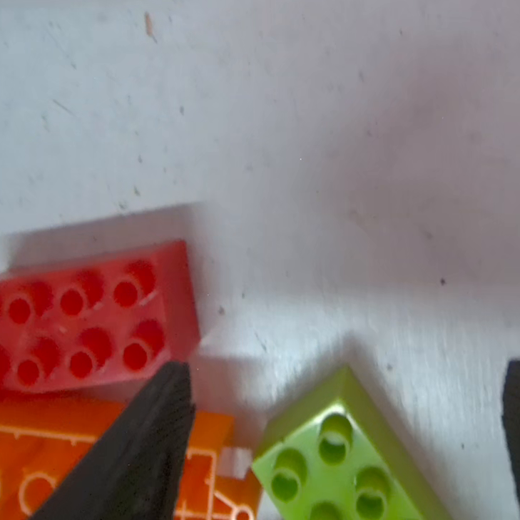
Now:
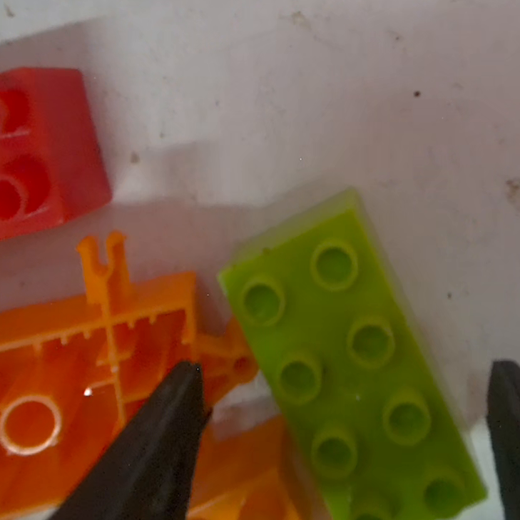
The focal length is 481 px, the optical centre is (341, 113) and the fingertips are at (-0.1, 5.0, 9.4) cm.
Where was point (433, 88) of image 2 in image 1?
[455, 277]
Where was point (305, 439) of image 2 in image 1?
out of view
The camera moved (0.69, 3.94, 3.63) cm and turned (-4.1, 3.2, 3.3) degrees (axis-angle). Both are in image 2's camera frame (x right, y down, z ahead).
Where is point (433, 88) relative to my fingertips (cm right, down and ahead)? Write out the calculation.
Same point in image 1: (455, 277)
Lens distortion: small, but non-square pixels can throw off triangulation
Estimated depth ≈ 11.3 cm
Right of the camera = (x − centre x) × depth ÷ focal length = (433 − 341) × 11.3 ÷ 481 = 2.2 cm
Down from the camera = (y − centre y) × depth ÷ focal length = (88 − 113) × 11.3 ÷ 481 = -0.6 cm
Offset = (right, down, depth) − fingertips = (2.2, -0.6, 11.3) − (-0.1, 5.0, 9.4) = (2.3, -5.6, 1.9) cm
Between the fingers? no
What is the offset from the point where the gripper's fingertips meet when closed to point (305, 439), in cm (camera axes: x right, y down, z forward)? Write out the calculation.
Same point in image 1: out of view, so can't triangulate
Estimated depth ≈ 9.8 cm
Right of the camera ≈ -0.7 cm
Down from the camera ≈ 6.3 cm
Offset = (right, down, depth) − fingertips = (-0.7, 6.3, 9.8) − (-0.1, 5.0, 9.4) = (-0.6, 1.3, 0.4) cm
Between the fingers? maybe
